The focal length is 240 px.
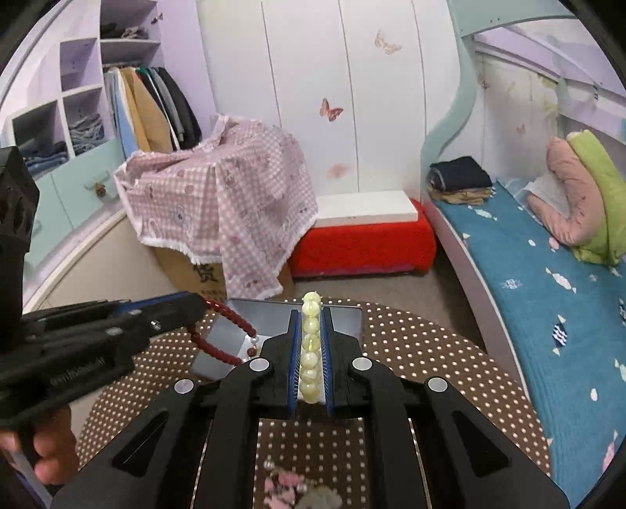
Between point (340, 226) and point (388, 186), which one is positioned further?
point (388, 186)

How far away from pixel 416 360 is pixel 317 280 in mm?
1160

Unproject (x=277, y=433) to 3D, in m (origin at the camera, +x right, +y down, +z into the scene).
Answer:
(-0.028, 0.161, 0.183)

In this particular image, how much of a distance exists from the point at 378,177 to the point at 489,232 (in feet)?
2.313

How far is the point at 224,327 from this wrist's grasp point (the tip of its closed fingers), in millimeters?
123

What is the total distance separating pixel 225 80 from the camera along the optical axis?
0.996 m

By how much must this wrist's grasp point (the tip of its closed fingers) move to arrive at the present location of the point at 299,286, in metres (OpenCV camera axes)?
(-0.048, 0.106, 1.241)

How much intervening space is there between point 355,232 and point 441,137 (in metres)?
0.752

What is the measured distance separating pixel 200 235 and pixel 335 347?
0.693 m

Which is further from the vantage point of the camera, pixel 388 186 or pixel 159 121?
pixel 388 186

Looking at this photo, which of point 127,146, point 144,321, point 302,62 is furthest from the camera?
point 302,62

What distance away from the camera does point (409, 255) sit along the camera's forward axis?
1172 mm

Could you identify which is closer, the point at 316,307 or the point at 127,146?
the point at 316,307

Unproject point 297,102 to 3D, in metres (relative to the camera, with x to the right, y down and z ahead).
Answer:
(-0.054, -0.829, 1.078)

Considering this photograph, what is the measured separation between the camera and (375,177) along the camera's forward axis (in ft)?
4.264

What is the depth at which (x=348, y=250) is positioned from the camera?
3.898 ft

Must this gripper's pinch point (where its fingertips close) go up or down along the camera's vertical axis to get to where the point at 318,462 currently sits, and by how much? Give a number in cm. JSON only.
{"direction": "down", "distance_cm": 13.8}

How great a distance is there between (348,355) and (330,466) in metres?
0.155

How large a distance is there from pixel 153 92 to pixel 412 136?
1.349 metres

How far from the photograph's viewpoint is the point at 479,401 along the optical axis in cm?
16.2

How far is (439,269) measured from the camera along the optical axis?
1.280 metres

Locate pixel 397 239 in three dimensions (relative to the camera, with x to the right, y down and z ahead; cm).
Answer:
(43.5, -10.6, 112.0)

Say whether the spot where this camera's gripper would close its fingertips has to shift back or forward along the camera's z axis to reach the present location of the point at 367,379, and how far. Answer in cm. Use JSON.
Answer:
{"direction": "back", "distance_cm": 5.9}

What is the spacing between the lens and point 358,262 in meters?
1.234

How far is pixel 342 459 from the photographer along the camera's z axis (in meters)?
0.155

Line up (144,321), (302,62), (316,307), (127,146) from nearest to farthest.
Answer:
(144,321) → (316,307) → (127,146) → (302,62)

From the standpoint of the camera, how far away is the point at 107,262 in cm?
62.2
